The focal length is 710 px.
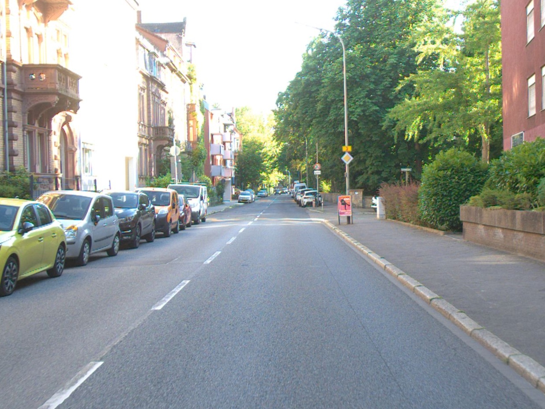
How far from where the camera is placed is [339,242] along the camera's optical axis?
22.2 metres

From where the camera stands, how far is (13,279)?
38.2 feet

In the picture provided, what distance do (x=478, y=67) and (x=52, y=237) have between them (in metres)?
34.8

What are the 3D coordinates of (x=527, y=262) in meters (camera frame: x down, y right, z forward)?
(1.06, 4.92, 13.60)

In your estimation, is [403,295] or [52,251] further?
[52,251]

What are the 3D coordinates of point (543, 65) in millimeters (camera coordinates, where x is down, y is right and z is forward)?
(-4706, 9630, 24921)

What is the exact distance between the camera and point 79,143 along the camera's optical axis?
35.0 meters

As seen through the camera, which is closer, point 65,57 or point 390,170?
point 65,57

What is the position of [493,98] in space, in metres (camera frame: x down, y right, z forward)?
(-5.69, 12.51, 39.74)

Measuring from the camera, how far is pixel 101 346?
7.11m

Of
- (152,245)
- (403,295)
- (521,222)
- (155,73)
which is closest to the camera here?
(403,295)

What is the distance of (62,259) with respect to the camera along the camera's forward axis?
14.3 metres

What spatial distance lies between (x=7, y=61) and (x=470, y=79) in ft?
77.9

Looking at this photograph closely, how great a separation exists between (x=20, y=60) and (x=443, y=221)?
1641 cm

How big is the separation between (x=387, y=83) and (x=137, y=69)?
1834 centimetres

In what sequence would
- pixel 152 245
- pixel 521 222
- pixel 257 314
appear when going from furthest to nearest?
pixel 152 245, pixel 521 222, pixel 257 314

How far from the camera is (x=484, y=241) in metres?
18.1

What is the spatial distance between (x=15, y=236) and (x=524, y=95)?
2296cm

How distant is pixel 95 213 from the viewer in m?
17.0

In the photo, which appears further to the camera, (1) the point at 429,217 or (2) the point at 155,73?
(2) the point at 155,73

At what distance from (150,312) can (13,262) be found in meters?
3.53

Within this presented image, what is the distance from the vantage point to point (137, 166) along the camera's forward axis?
48506 mm

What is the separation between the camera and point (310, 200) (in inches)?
2562
